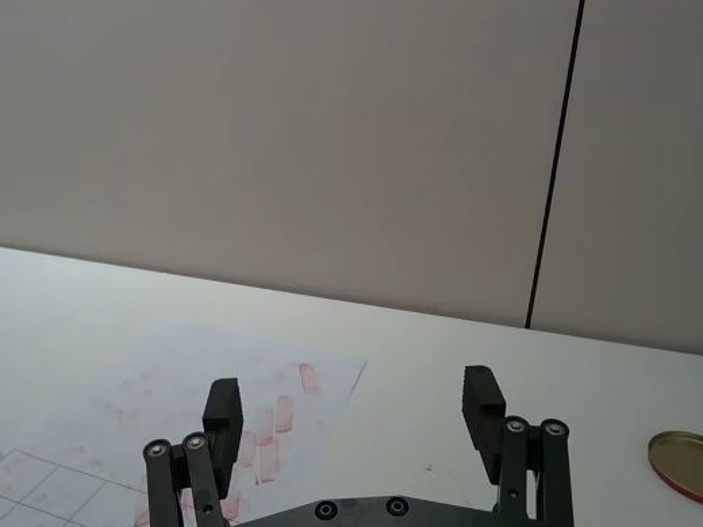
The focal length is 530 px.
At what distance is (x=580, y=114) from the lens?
431 millimetres

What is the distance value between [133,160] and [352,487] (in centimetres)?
42.0

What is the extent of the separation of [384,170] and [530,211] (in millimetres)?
136

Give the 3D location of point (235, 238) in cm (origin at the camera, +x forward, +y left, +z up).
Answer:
(57.9, 12.6, 2.8)

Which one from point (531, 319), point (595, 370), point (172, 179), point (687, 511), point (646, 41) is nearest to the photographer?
point (687, 511)

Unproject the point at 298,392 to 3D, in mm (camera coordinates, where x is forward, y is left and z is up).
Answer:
(429, 43, -103)

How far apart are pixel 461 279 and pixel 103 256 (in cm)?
42.8

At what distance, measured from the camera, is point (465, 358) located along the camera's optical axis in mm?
468

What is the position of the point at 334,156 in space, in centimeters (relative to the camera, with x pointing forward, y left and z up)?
(50.7, 1.6, 10.3)

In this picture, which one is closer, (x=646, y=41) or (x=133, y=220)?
(x=646, y=41)

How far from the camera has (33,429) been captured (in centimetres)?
38.6

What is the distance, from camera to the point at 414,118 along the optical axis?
0.470 meters

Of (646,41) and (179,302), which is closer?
(646,41)

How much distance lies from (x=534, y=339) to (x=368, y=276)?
0.561 feet

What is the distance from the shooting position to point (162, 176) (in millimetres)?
573

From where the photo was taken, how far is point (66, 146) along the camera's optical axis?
593 millimetres

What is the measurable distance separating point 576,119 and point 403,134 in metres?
0.144

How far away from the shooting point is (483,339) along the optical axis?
0.493 meters

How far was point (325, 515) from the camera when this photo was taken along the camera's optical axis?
0.103 meters

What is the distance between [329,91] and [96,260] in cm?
36.9

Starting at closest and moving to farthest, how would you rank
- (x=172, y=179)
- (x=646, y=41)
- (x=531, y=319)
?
(x=646, y=41)
(x=531, y=319)
(x=172, y=179)

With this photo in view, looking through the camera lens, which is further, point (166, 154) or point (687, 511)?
point (166, 154)

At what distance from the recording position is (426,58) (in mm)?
446
